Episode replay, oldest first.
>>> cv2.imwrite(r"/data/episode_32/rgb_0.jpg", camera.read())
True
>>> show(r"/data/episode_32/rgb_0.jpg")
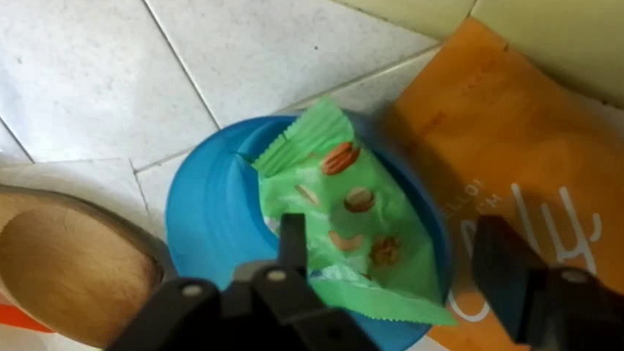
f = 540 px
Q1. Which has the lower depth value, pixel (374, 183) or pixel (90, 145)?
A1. pixel (374, 183)

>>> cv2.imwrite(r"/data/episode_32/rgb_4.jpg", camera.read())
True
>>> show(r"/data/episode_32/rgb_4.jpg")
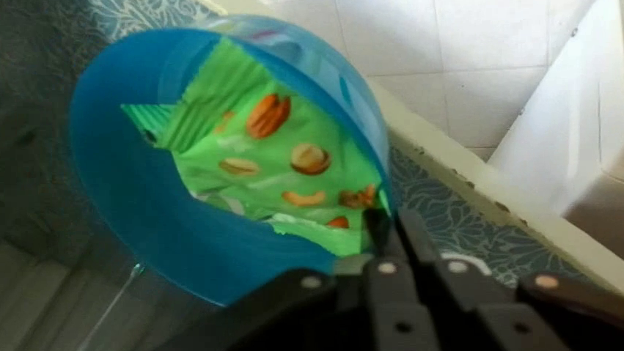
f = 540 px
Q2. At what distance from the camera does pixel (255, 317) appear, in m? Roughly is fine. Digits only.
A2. 0.11

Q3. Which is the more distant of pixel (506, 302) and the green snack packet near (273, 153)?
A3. green snack packet near (273, 153)

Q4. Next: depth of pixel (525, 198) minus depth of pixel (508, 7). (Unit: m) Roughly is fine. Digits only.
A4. -0.30

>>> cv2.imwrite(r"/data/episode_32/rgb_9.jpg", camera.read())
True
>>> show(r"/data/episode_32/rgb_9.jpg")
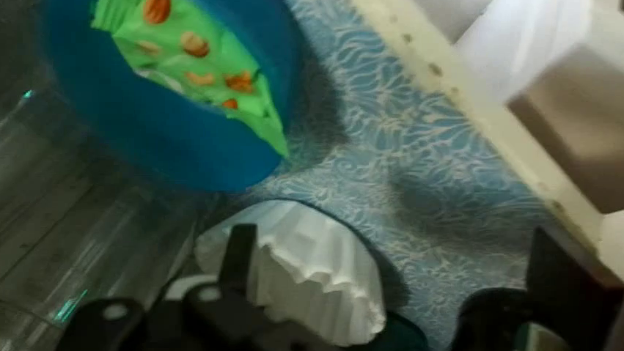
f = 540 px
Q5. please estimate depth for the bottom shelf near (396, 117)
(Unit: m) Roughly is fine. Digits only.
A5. 0.25

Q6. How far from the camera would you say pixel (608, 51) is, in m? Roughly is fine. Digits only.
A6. 0.30

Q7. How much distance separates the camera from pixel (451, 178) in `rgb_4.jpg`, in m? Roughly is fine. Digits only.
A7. 0.25

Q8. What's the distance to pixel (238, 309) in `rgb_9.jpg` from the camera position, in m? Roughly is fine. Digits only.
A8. 0.11

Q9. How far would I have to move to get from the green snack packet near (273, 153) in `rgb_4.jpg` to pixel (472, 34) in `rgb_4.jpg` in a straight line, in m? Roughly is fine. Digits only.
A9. 0.47

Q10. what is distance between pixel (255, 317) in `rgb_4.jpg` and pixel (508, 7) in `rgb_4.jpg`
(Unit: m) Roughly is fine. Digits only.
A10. 0.53

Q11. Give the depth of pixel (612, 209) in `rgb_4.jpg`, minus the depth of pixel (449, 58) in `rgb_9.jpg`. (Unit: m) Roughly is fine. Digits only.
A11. 0.12

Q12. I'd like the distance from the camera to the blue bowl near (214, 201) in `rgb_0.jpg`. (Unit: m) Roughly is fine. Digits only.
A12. 0.25

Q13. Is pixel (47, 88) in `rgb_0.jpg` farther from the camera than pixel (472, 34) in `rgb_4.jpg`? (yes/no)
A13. no

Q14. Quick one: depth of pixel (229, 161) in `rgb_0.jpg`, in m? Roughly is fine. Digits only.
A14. 0.25

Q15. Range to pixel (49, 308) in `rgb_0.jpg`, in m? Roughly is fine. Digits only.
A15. 0.29

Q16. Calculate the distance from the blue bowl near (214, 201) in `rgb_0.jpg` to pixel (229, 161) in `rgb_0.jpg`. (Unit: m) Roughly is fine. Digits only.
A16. 0.02

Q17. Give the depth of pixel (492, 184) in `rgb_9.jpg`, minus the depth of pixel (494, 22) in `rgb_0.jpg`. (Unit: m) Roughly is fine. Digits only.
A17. 0.06

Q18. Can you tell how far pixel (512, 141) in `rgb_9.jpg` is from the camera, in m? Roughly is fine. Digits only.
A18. 0.25

